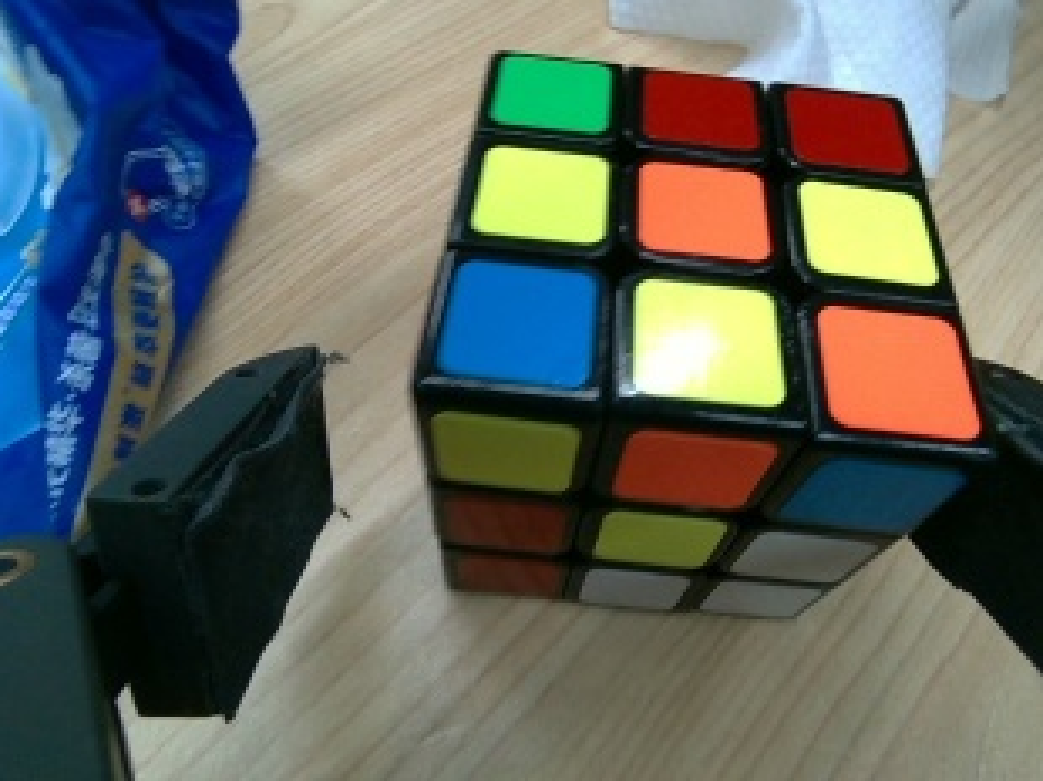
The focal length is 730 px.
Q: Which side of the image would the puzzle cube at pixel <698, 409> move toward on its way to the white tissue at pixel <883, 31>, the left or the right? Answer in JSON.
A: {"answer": "right"}
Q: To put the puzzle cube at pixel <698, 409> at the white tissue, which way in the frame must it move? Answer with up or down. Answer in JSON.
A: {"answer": "up"}
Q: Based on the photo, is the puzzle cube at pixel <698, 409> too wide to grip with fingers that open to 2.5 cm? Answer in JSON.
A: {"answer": true}
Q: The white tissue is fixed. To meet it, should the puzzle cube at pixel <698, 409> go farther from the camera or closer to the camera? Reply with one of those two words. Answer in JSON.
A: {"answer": "farther"}
